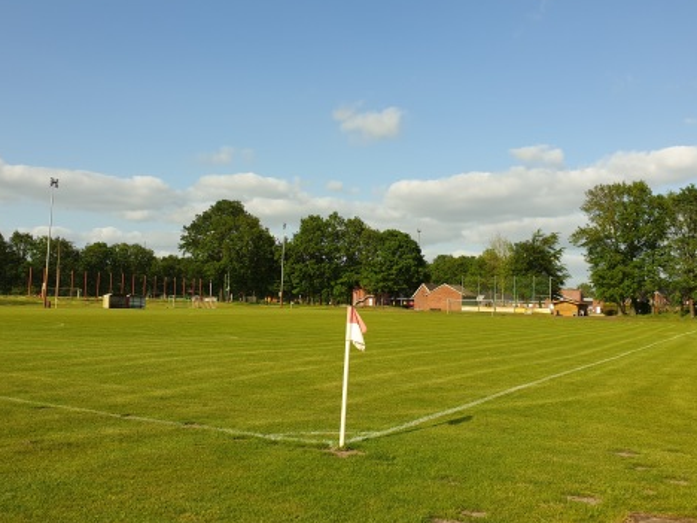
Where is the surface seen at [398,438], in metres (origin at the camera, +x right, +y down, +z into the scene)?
(0.66, 2.36, 8.46)

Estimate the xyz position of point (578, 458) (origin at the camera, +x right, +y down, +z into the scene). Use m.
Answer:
(2.79, 2.39, 7.85)

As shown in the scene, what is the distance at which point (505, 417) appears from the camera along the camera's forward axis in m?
10.5

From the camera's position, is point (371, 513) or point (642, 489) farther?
point (642, 489)

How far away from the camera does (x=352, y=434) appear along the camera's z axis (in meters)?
8.65

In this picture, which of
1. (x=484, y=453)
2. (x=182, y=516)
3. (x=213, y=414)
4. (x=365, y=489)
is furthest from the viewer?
(x=213, y=414)

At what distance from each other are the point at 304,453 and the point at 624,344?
2825cm

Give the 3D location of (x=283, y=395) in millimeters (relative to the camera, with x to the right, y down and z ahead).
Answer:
(-1224, 2525, 11852)

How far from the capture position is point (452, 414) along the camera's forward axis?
10524 millimetres

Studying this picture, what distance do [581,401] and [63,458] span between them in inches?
384

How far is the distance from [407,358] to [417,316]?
2140 inches

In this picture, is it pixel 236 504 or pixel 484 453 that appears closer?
pixel 236 504

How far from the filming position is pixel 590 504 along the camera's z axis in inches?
234

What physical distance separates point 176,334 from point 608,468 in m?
23.5

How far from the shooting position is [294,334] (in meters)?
30.9

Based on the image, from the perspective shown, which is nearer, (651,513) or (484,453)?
(651,513)

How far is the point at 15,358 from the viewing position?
16446mm

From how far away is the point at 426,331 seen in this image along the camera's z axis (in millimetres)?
38378

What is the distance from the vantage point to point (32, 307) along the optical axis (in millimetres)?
69528

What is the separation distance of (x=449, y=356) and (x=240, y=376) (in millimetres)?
9326

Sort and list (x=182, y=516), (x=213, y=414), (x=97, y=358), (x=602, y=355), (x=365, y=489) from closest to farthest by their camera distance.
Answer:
(x=182, y=516) → (x=365, y=489) → (x=213, y=414) → (x=97, y=358) → (x=602, y=355)

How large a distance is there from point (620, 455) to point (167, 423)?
19.7 ft

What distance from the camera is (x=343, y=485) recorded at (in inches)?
243
